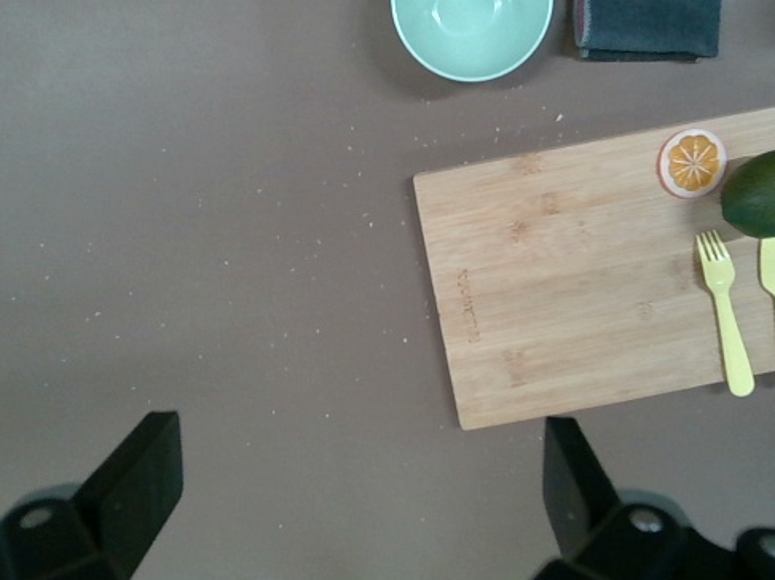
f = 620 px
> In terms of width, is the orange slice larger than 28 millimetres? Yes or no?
yes
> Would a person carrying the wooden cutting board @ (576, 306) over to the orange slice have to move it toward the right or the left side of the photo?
right
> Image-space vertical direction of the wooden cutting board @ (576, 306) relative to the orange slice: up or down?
down
